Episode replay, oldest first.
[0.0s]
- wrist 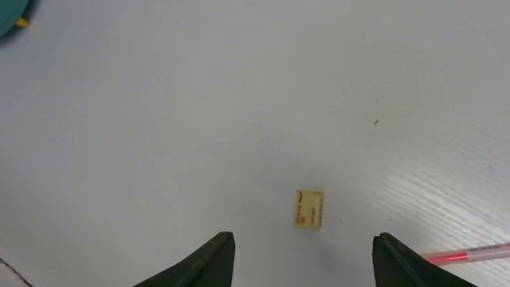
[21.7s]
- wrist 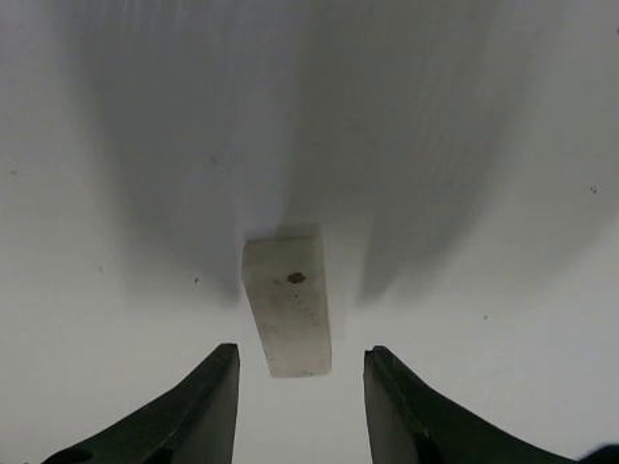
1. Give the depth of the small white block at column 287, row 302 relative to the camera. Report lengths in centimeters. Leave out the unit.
14.2
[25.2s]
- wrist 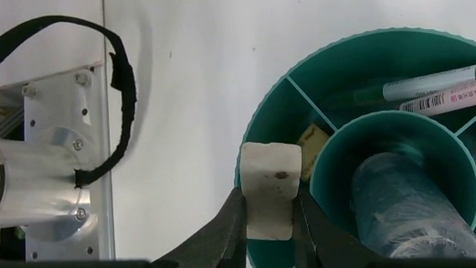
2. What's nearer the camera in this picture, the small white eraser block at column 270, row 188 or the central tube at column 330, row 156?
small white eraser block
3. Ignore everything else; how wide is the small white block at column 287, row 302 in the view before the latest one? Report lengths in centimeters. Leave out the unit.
2.1
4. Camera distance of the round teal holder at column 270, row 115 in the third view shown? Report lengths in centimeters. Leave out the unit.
19.6
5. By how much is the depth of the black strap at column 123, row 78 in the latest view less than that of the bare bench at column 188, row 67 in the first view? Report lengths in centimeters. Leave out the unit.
10.7
